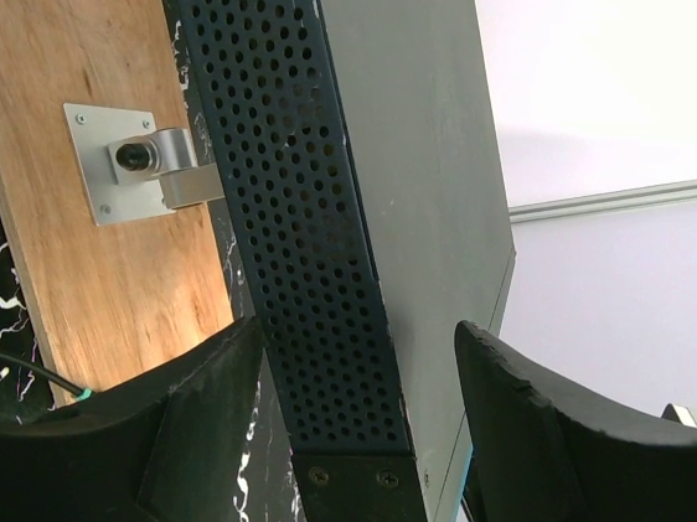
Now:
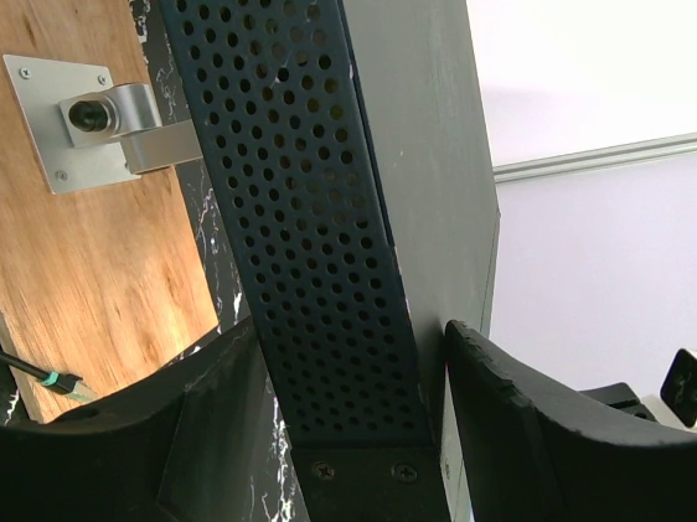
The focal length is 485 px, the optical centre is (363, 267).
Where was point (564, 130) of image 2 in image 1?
[585, 172]
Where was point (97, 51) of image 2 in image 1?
[143, 99]
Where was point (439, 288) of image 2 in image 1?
[428, 319]
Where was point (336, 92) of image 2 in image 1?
[332, 155]
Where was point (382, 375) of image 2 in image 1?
[369, 390]
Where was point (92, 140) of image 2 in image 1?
[134, 178]
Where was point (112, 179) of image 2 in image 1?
[150, 213]
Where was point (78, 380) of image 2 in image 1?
hidden
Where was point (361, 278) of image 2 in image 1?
[352, 307]
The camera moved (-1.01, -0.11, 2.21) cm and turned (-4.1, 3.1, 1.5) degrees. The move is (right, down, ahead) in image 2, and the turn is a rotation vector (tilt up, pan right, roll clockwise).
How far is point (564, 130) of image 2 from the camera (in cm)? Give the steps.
Match in image 1: (585, 172)
Lens distortion: small
Without the rotation = (585, 172) rotated by (4.1, -3.1, -1.5) degrees = (554, 133)
Shift in x = 554 − 564 = -10 px
Pixels from centre = 554 − 363 = 191 px
Depth = (focal length × move right − pixels from centre × move ahead) ÷ shift = (485 × (-1.01) − 191 × 2.21) ÷ (-10) = (-489.85 − 422.11) ÷ (-10) = -911.96 ÷ (-10) = 91.2 cm
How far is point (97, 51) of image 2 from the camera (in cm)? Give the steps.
Match in image 1: (143, 99)
Lens distortion: small
Without the rotation = (143, 99) rotated by (4.1, -3.1, -1.5) degrees = (99, 60)
Shift in y = 60 − 51 = 9 px, too small to triangulate
Estimated depth ≈ 42.0 cm
